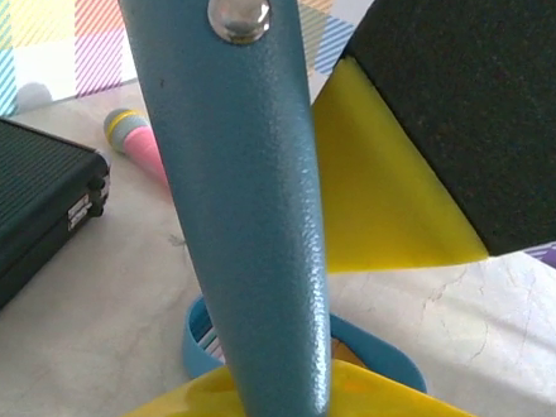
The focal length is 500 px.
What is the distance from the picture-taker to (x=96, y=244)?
1.546 feet

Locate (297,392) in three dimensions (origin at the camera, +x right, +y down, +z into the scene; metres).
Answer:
(0.002, 0.022, 0.061)

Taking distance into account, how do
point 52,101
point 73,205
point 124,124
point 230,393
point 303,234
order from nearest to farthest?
1. point 303,234
2. point 230,393
3. point 73,205
4. point 124,124
5. point 52,101

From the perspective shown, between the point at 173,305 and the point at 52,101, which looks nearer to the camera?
the point at 173,305

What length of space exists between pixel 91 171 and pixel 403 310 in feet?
1.095

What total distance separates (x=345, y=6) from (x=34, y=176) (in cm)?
50.9

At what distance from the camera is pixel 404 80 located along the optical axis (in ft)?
0.206

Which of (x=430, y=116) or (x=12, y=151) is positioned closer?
(x=430, y=116)

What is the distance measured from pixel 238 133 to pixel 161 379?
0.363m

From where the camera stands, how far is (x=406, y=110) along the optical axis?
0.065m

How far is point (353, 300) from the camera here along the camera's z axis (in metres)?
0.501

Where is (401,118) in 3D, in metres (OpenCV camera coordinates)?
(0.016, -0.012, 0.066)

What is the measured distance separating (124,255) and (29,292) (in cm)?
8.8

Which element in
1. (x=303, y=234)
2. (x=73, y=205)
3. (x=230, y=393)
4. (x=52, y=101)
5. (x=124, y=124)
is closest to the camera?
(x=303, y=234)

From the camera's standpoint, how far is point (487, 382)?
45.8 centimetres

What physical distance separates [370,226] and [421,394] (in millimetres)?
27

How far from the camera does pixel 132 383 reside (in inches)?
14.52

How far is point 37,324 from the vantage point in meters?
0.388

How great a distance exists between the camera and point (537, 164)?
60 mm

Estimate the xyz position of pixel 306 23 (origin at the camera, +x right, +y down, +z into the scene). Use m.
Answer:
(0.045, -0.289, 0.769)

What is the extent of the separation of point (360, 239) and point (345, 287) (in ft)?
1.465

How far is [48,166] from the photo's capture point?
44.0 cm

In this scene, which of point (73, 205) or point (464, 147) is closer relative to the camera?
point (464, 147)
